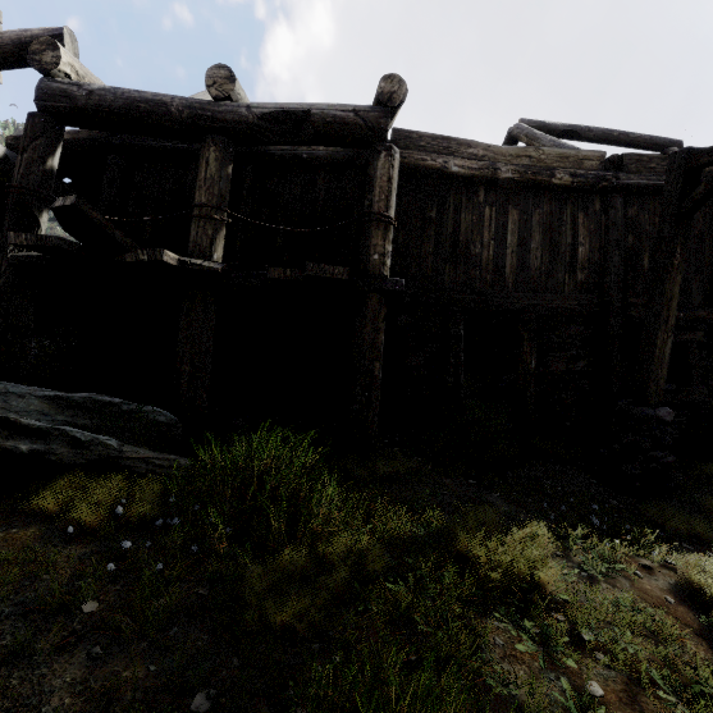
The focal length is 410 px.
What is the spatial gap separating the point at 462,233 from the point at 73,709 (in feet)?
26.2

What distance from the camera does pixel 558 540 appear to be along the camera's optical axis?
411 cm

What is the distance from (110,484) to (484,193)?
25.3 feet

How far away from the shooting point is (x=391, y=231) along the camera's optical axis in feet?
18.7

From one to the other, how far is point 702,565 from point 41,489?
236 inches

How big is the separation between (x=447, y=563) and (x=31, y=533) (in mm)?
3300

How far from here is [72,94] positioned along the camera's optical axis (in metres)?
5.46

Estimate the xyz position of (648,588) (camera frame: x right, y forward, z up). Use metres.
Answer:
(2.64, 3.54, -2.09)

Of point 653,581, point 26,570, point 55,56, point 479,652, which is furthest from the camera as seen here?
point 55,56

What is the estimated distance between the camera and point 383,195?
5.58m

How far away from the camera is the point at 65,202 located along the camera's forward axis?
4.59m

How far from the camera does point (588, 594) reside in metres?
3.28

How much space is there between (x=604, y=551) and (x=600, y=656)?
60.5 inches

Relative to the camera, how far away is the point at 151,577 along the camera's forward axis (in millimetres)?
2723

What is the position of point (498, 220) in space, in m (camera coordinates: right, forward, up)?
(2.81, 8.00, 2.65)

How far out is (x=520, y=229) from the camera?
26.3ft

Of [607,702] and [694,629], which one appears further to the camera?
[694,629]

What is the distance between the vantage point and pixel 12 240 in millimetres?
4552

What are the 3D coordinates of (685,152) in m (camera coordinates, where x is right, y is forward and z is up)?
(4.41, 5.38, 2.71)

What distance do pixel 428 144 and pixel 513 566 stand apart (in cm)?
742

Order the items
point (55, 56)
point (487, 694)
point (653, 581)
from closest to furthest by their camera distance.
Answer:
point (487, 694) < point (653, 581) < point (55, 56)

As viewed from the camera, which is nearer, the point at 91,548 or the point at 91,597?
the point at 91,597

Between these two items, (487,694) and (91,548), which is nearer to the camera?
(487,694)
